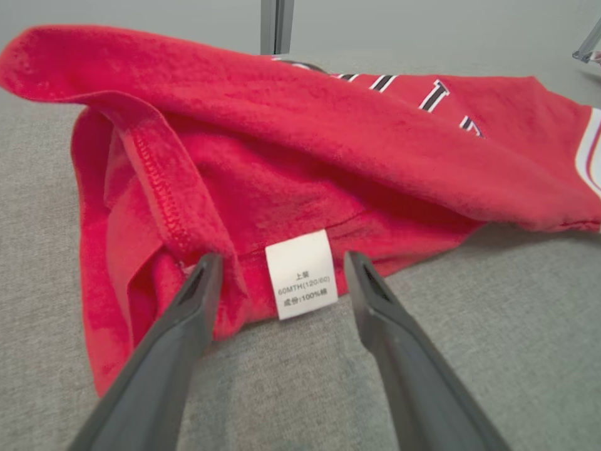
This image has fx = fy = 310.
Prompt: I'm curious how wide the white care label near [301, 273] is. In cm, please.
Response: roughly 2.5 cm

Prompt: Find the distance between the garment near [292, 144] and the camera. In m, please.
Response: 0.112 m or so.

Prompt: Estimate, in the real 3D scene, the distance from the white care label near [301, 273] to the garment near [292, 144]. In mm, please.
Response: Close to 48 mm.

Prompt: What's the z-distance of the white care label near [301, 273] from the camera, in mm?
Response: Looks like 118 mm.

